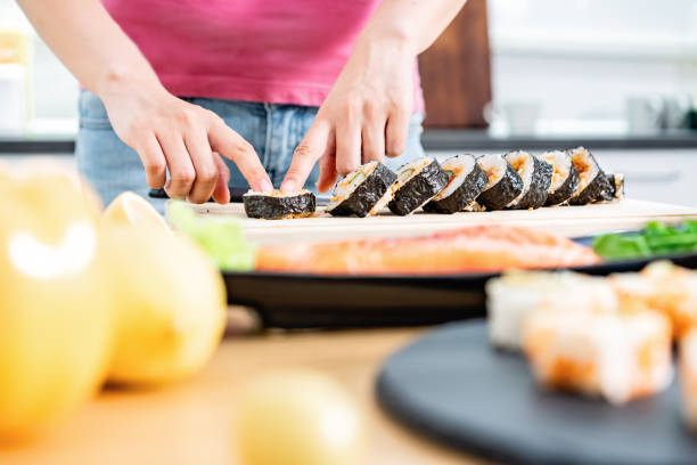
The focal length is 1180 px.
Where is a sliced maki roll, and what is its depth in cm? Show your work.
Position in the image: (279, 204)
Opposite edges: (244, 204), (316, 204)
Span in pixels = 316 - 244 = 72 px
Real span ≈ 4.8 cm
Distance from the camera = focal length · real span / span in pixels = 1180 · 4.8 / 72 = 78.7 cm
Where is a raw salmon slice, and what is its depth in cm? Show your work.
Position in the image: (431, 252)
Opposite edges: (256, 259), (588, 249)
Span in pixels = √((588 - 256)² + (259 - 249)²) = 332 px
Real span ≈ 15.1 cm
Distance from the camera = focal length · real span / span in pixels = 1180 · 15.1 / 332 = 53.7 cm
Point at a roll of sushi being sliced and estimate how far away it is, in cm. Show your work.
Position in the image: (362, 192)
Opposite edges: (329, 213), (393, 172)
Span in pixels = √((393 - 329)² + (213 - 172)²) = 76 px
Real span ≈ 5.2 cm
Distance from the camera = focal length · real span / span in pixels = 1180 · 5.2 / 76 = 80.7 cm
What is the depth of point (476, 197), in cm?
85.4
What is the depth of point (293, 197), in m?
0.794
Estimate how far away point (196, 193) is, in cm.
83.1
